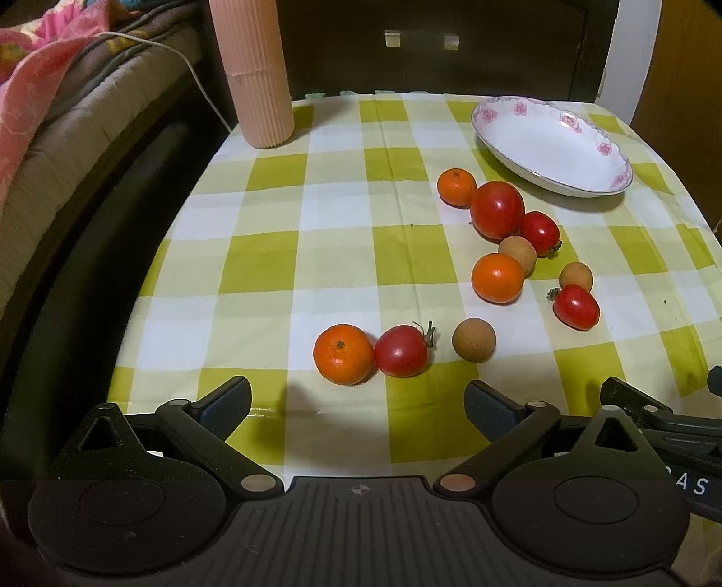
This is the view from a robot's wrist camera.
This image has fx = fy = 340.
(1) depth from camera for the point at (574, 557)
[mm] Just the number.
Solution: 33
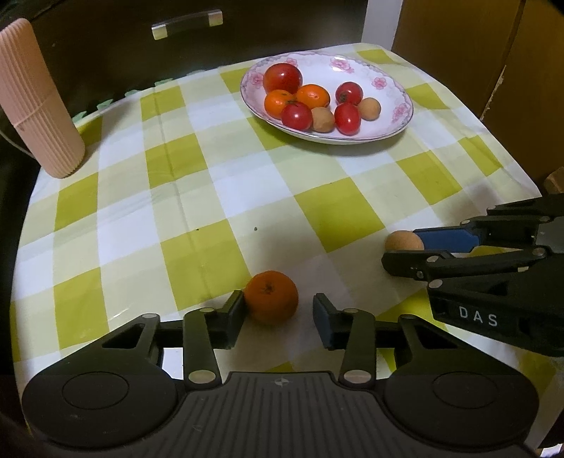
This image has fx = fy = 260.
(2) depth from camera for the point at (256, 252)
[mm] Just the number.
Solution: 185
